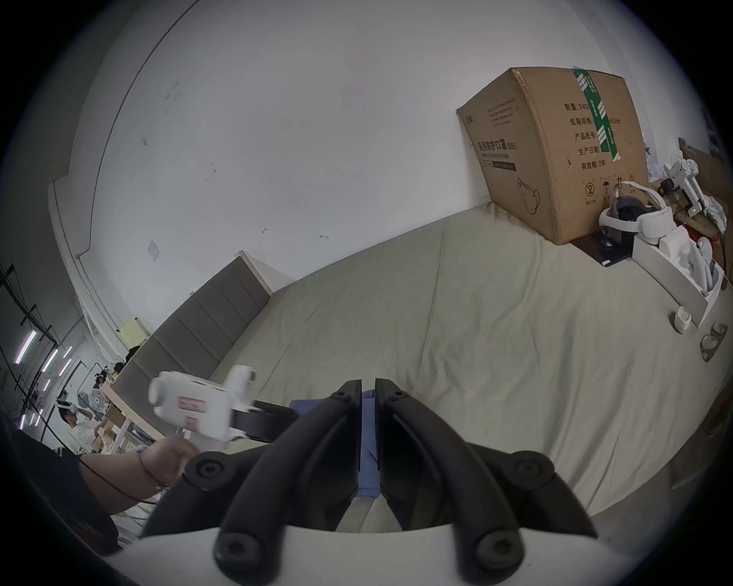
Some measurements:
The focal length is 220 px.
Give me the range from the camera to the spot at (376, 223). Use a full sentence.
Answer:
The camera is separated from the spot at (376, 223) by 1.125 meters.
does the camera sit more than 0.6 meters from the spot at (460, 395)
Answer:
no
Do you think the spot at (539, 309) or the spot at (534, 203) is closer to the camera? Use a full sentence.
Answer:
Comparing how far the spot at (539, 309) and the spot at (534, 203) are from the camera, the nearer is the spot at (539, 309).
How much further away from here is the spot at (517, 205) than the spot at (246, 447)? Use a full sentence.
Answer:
Depth-wise, the spot at (517, 205) exceeds the spot at (246, 447) by 0.240 meters.
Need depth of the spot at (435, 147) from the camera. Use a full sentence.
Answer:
From the look of it, the spot at (435, 147) is 0.859 meters from the camera.
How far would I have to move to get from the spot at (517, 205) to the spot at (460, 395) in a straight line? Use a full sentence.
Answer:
The spot at (460, 395) lies at a distance from the spot at (517, 205) of about 0.736 meters.
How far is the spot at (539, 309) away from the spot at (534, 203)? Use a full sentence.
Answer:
Between the spot at (539, 309) and the spot at (534, 203), the distance is 0.399 meters.
